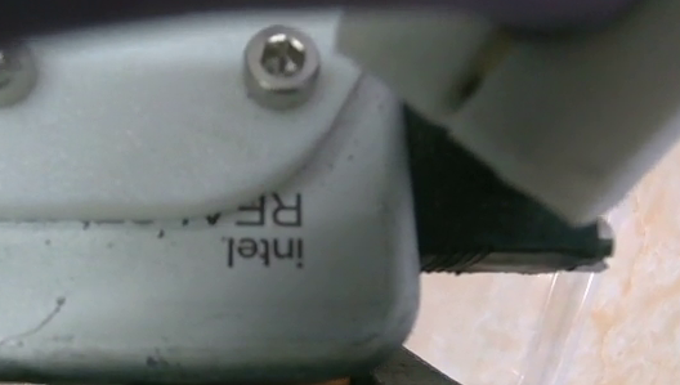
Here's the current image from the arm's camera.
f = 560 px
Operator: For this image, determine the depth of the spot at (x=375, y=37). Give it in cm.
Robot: The camera is 4.4 centimetres from the spot at (x=375, y=37).
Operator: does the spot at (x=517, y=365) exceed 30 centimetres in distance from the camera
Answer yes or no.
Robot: yes
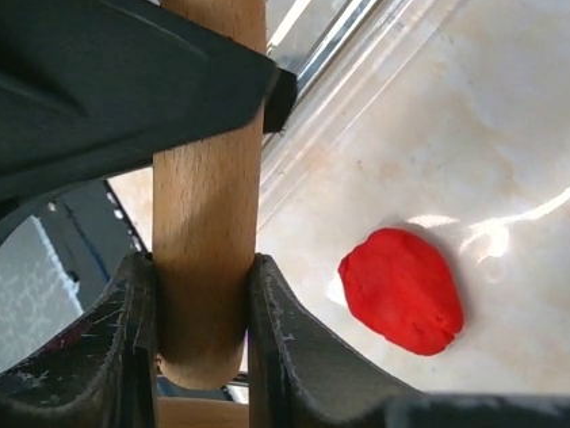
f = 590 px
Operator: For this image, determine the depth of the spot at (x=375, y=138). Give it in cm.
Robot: The camera is 31.7 centimetres from the spot at (x=375, y=138).
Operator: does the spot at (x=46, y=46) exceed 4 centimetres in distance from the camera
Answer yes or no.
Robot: yes
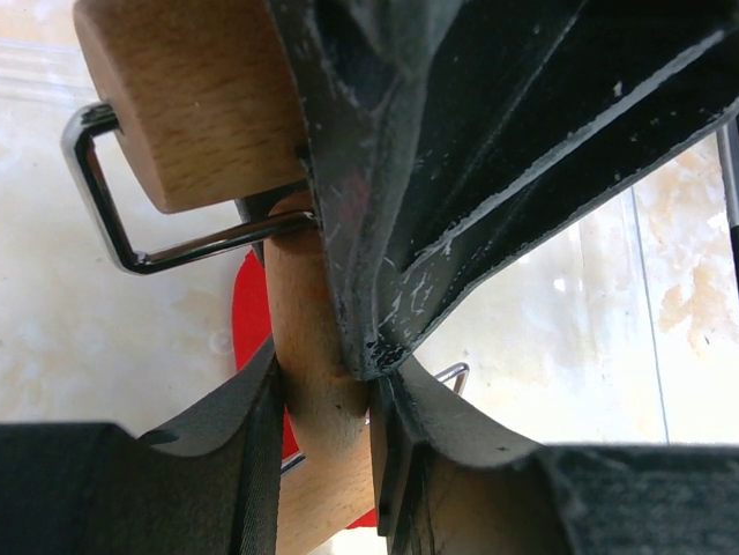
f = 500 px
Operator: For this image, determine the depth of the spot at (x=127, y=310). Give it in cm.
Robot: The camera is 20.0 centimetres from the spot at (x=127, y=310).
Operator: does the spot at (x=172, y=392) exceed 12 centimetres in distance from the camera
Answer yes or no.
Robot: yes
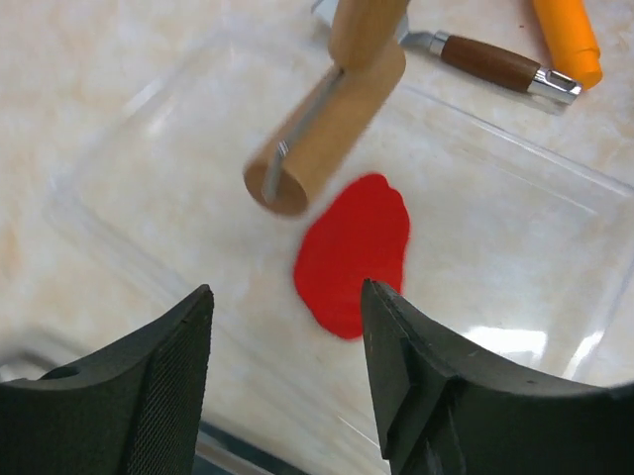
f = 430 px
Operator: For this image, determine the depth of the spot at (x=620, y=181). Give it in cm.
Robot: The camera is 33.0 centimetres from the spot at (x=620, y=181).
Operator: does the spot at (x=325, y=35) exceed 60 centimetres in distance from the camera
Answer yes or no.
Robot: no
